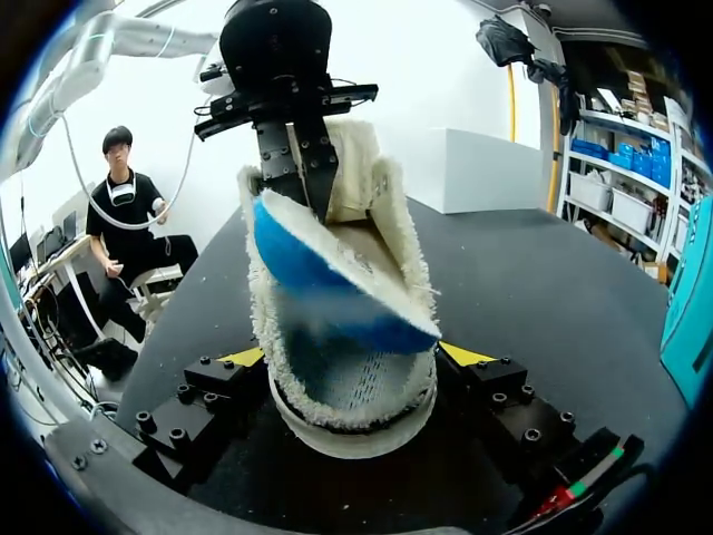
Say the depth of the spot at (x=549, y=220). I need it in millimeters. It's 353 millimeters away.
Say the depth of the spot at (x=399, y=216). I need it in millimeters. It's 110 millimeters away.
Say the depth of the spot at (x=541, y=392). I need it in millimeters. It's 86 millimeters away.
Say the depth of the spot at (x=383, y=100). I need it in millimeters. It's 1168 millimeters away.
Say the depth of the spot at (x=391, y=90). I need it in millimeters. It's 1126 millimeters away.
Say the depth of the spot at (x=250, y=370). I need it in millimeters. It's 79 millimeters away.
